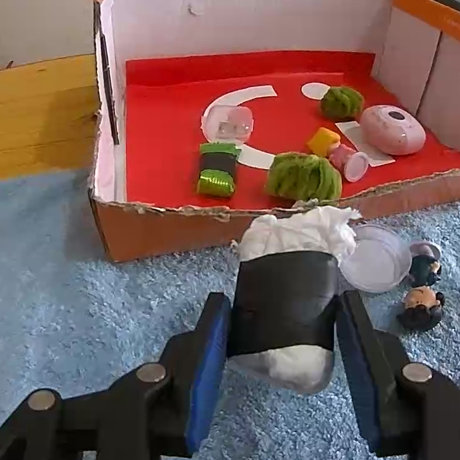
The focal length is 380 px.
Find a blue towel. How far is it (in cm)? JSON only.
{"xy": [37, 272], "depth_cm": 17.9}
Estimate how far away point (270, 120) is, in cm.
31.4
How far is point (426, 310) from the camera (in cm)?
17.2
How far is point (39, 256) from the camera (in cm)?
18.7
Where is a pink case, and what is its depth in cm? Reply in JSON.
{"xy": [392, 130], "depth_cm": 27.6}
